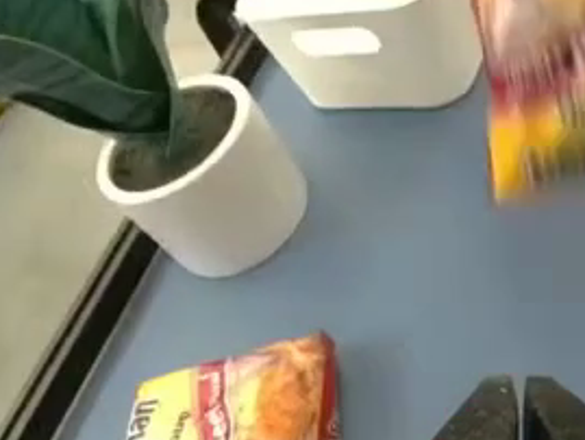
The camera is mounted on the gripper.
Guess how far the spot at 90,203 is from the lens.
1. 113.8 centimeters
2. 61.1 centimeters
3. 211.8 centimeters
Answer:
3
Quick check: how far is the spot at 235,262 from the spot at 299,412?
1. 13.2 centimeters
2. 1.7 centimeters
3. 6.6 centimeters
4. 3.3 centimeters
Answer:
1
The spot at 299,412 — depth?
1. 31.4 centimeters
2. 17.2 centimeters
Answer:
1
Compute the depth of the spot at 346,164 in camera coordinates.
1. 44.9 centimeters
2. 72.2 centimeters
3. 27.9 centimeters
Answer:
1
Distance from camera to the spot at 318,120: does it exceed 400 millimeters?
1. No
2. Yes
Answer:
2
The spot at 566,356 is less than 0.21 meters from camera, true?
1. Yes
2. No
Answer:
2
